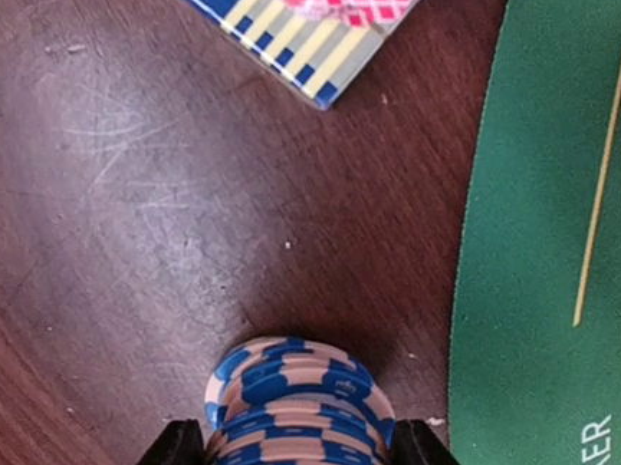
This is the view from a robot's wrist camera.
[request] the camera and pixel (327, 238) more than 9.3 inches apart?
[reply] Nope.
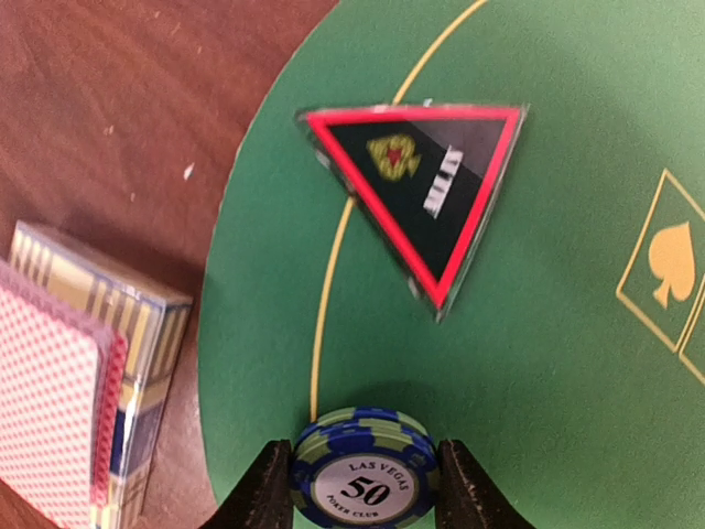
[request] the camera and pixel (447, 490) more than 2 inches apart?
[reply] Yep.
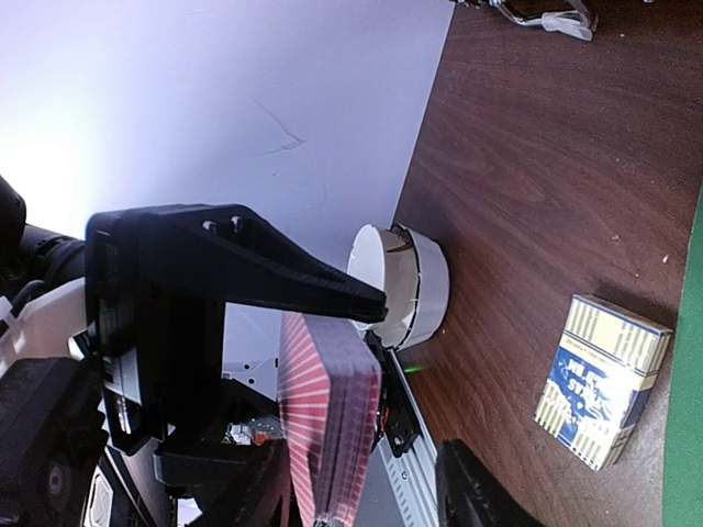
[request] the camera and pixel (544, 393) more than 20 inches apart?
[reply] Nope.
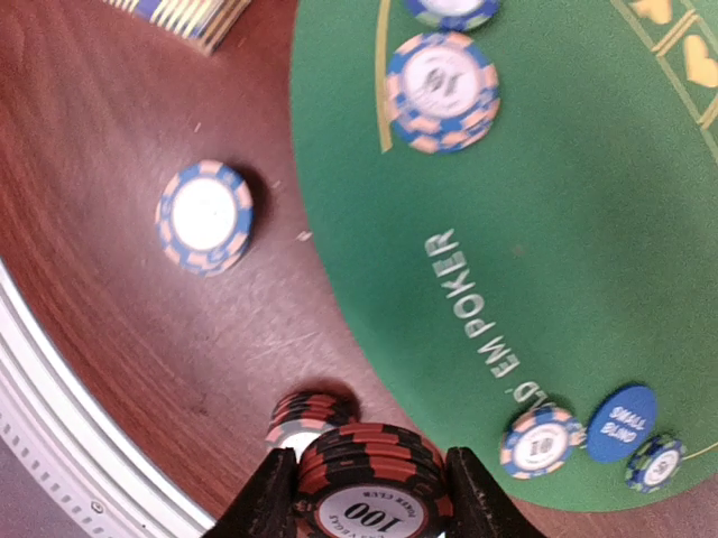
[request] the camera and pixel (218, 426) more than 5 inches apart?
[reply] Yep.
